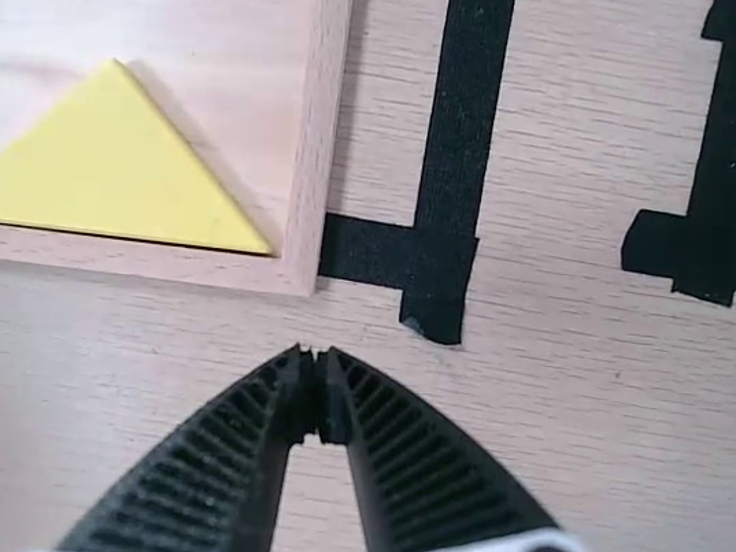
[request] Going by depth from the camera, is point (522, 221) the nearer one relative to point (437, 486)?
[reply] no
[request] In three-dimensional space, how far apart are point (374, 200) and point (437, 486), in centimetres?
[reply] 10.7
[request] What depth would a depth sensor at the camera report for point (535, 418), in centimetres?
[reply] 19.0
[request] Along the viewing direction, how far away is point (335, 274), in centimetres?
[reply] 18.5
